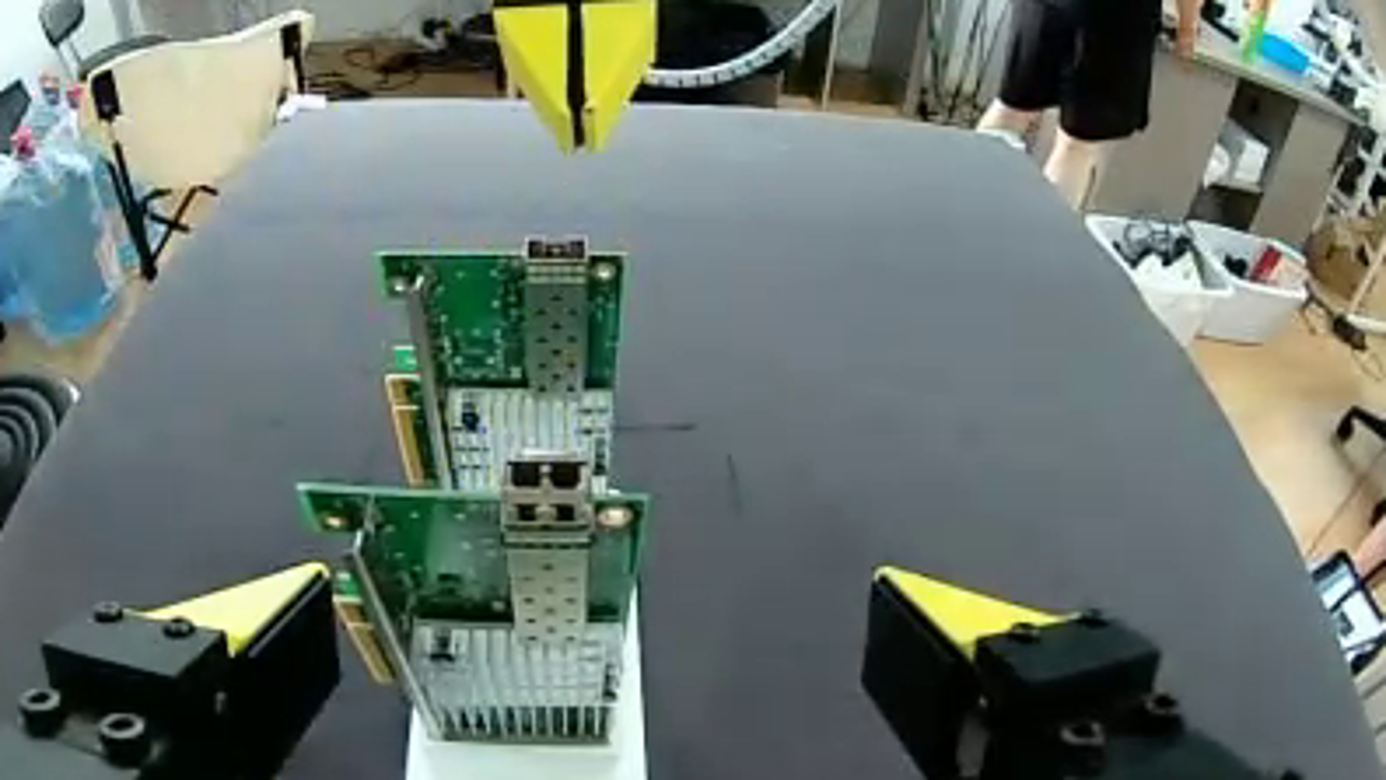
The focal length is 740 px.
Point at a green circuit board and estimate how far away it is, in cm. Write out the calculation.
Pixel: (512, 320)
Edge pixels: (425, 316), (621, 316)
Size in pixels = 621 − 425 = 196 px
True size ≈ 5.3 cm
Depth = focal length × true size / size in pixels = 740 × 5.3 / 196 = 20.0 cm
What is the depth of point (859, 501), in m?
0.308
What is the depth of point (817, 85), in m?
2.711
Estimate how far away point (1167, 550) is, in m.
0.272
